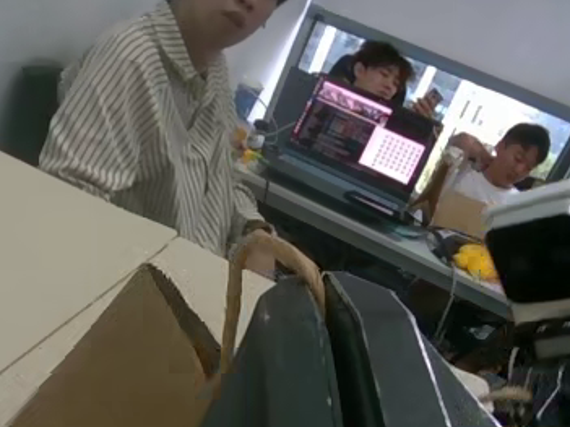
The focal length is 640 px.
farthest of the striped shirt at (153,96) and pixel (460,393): The striped shirt at (153,96).
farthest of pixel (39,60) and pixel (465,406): Pixel (39,60).
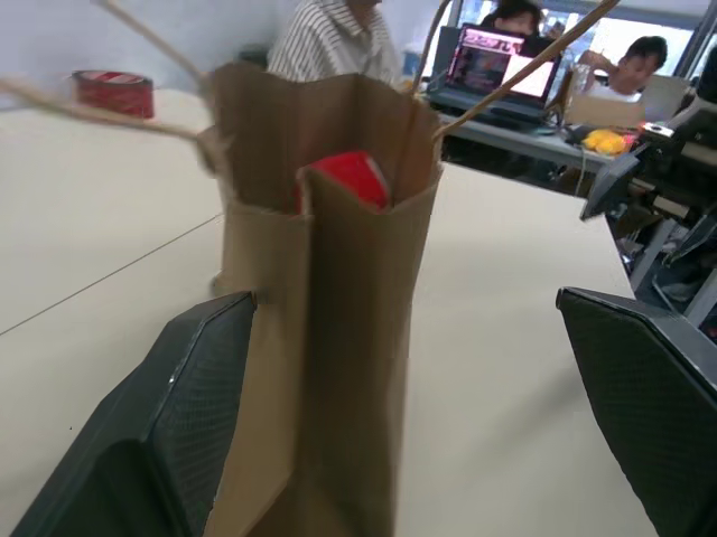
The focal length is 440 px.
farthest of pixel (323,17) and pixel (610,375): Pixel (323,17).
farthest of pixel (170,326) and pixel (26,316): Pixel (26,316).
